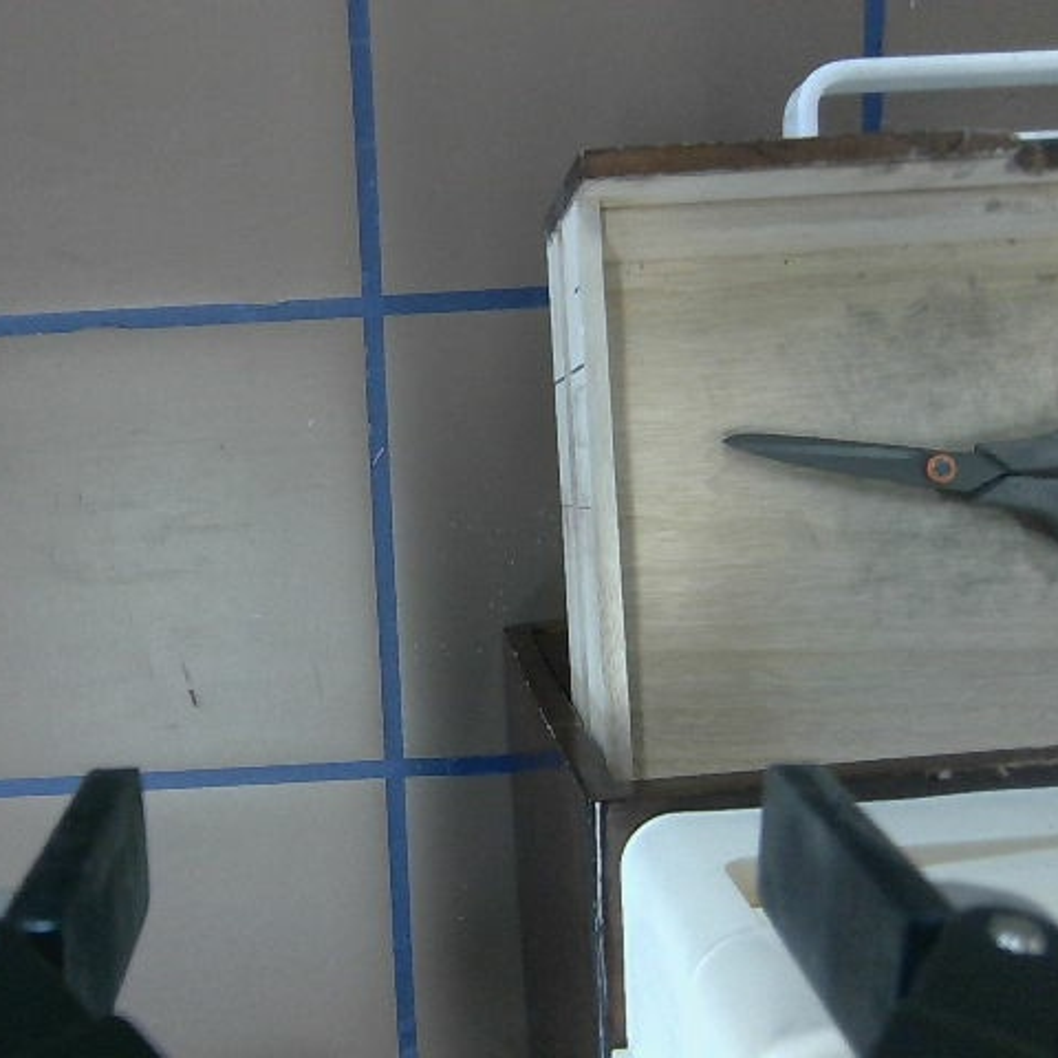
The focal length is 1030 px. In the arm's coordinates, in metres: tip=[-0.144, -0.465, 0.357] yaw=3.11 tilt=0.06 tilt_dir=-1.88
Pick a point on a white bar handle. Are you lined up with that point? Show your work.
White bar handle: pixel (986, 67)
Where the gripper would land: (407, 496)
Offset right in the image ≈ 0.199 m
Offset up in the image ≈ 0.163 m
Image right, in the arm's axes = (cos(yaw), sin(yaw)) = (cos(3.11), sin(3.11)) = (-1.000, 0.032)
Image up, in the arm's axes = (-sin(yaw), cos(yaw)) = (-0.032, -1.000)
Move = offset right · image right + offset up · image up = 0.199 · (-1.000, 0.032) + 0.163 · (-0.032, -1.000) = (-0.204, -0.157) m
New position = tip + move = (-0.144, -0.465) + (-0.204, -0.157) = (-0.348, -0.622) m
Length of the move = √((-0.204)² + (-0.157)²) = 0.257 m
Lined up (within 0.02 m)? 0.257 ≥ 0.02, so no
